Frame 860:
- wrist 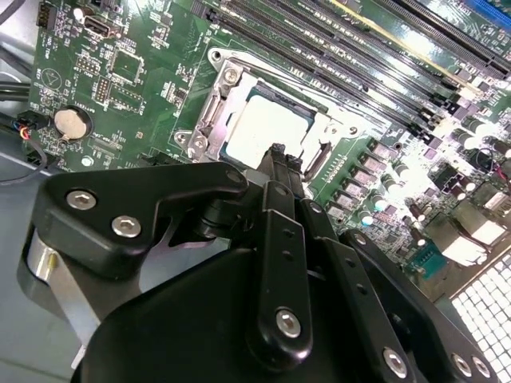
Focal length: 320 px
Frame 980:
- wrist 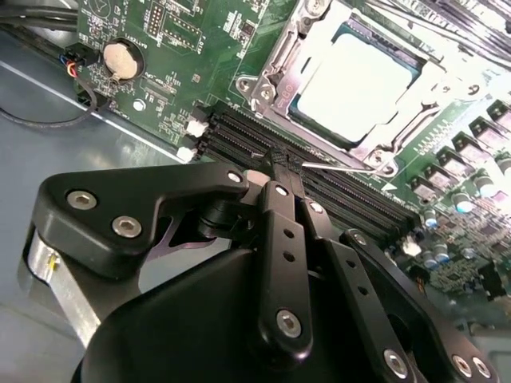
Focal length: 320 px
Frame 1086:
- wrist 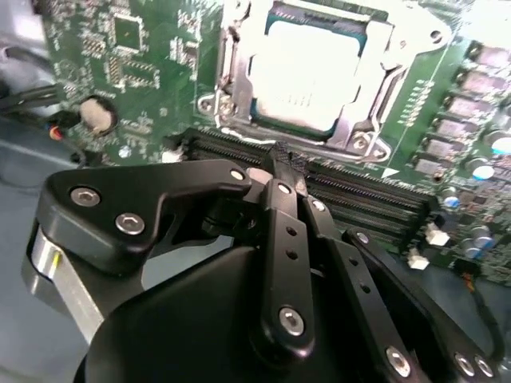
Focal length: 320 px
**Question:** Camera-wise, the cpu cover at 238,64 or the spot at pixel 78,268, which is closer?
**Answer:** spot at pixel 78,268

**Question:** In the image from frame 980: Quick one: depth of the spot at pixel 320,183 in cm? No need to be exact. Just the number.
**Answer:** 20

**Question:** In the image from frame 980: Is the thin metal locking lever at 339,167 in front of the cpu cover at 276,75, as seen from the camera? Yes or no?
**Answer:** no

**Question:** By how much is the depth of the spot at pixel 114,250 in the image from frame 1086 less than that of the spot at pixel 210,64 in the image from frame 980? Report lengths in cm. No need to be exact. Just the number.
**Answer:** 10

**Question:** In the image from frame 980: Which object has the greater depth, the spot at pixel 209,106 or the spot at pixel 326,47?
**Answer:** spot at pixel 209,106

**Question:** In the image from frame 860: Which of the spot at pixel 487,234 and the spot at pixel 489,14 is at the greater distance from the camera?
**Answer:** spot at pixel 487,234

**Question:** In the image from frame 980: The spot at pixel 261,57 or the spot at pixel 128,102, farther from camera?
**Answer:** spot at pixel 128,102

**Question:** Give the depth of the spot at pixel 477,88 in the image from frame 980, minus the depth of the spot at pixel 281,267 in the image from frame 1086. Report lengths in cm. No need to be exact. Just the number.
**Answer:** 7

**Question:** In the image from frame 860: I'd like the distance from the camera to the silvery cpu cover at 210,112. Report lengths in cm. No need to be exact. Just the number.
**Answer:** 19

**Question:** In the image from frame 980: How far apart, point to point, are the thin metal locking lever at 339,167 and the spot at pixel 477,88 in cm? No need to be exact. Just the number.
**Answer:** 8

